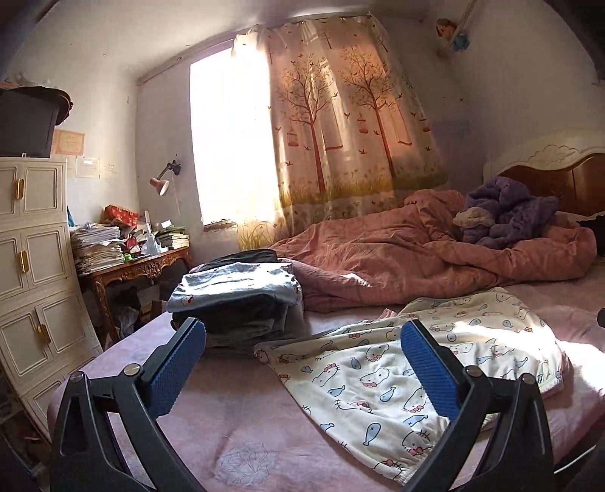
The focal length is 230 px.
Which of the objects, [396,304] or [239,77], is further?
[239,77]

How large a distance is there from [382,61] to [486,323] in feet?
6.207

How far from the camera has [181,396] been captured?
0.316m

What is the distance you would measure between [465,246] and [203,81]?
7.096 ft

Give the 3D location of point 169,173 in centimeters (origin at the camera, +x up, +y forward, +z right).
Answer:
(63.5, 157.1, -105.0)

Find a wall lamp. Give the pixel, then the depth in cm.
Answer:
(161, 186), 140.9 cm

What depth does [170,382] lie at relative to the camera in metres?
0.068

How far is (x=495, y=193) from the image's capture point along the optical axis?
62.6 centimetres

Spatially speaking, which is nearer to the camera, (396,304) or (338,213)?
(396,304)

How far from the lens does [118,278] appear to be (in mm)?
952

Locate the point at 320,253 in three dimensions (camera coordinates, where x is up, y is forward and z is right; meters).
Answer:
(-0.001, 1.093, 0.093)

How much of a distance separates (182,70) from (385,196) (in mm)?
2104

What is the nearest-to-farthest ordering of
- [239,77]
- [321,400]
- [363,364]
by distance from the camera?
[321,400]
[363,364]
[239,77]

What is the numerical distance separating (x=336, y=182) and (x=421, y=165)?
2.024ft

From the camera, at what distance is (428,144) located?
4.359ft

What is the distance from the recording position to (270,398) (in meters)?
0.312

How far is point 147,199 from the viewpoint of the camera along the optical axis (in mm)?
1665

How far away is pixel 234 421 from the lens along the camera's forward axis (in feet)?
0.863
